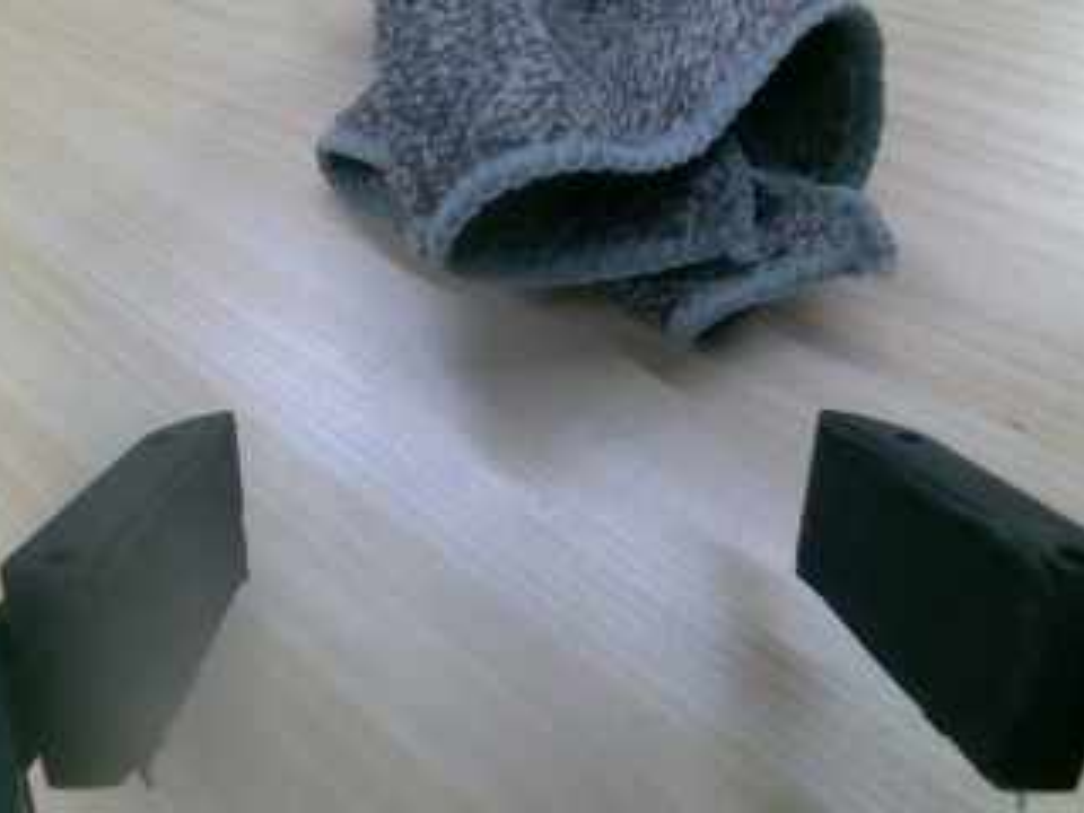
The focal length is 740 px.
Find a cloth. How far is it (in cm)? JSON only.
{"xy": [621, 154], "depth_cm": 10.2}
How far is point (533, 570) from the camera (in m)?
0.127
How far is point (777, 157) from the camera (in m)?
0.148
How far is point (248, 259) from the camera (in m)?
0.168
